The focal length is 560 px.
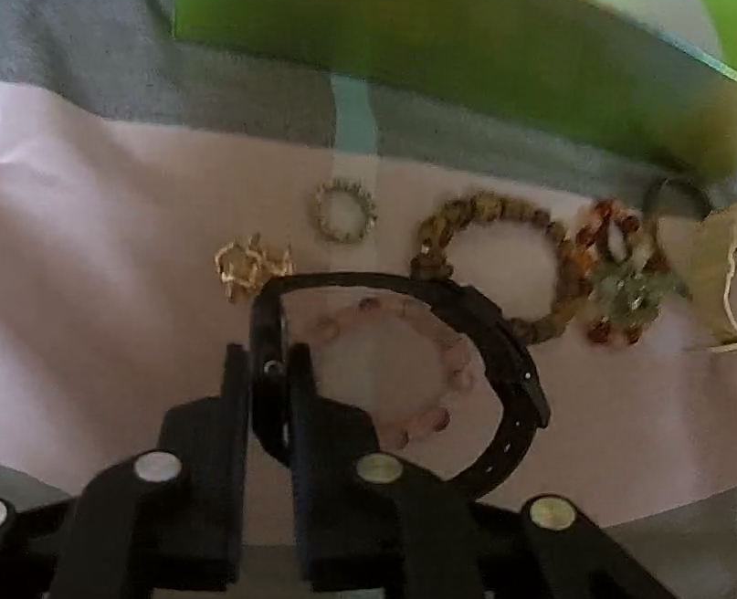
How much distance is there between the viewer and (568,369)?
19.8cm

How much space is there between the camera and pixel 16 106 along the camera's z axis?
0.485 feet

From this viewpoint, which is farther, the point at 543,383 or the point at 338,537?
the point at 543,383

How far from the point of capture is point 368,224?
18.3cm

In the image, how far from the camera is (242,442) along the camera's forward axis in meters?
0.088

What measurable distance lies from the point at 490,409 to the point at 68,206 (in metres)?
0.149

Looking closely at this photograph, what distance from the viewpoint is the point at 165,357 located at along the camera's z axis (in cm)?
15.1

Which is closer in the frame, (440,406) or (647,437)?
(440,406)

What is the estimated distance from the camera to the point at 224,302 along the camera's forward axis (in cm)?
16.1

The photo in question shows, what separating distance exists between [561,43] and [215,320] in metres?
0.145

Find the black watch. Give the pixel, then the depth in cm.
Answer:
(492, 359), 15.4 cm

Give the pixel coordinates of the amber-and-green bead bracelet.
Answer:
(625,277)

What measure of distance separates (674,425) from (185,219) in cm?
21.1

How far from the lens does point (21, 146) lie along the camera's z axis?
146 mm

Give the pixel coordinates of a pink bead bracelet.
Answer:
(410, 318)

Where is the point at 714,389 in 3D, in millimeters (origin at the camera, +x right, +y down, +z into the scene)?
(165, 47, 227)

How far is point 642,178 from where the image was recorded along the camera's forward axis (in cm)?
23.9

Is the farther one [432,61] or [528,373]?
[432,61]

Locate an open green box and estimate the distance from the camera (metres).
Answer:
[447,21], 0.165 metres

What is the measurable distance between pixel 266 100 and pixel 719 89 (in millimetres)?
179

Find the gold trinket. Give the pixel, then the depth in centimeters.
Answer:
(255, 267), 15.5 centimeters

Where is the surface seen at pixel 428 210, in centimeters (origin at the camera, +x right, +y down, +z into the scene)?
(2.1, -3.0, 19.3)
